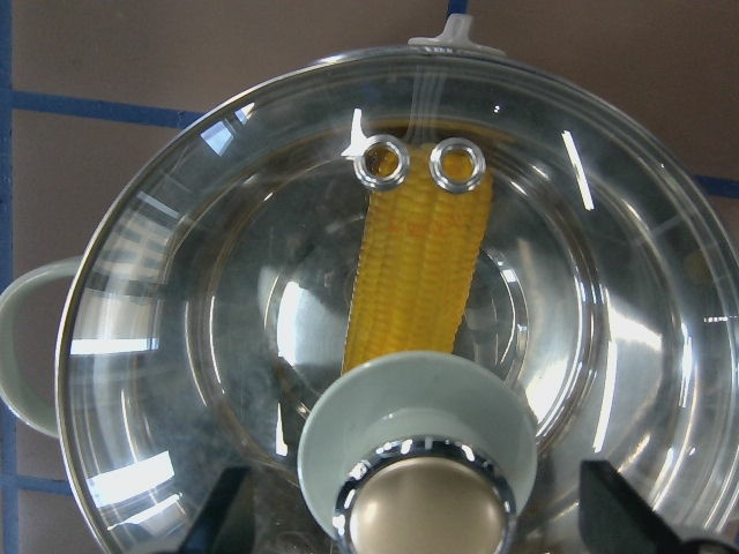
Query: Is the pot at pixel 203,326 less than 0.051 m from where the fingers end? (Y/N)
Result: N
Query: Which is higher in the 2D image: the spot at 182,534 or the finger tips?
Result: the finger tips
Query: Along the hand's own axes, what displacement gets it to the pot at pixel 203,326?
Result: left by 0.087 m / up by 0.030 m / forward by 0.081 m
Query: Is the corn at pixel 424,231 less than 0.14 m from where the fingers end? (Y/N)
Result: Y
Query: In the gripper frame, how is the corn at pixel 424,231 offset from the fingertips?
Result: right by 0.009 m / up by 0.072 m / forward by 0.062 m
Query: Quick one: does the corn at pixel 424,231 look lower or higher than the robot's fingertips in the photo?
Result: higher
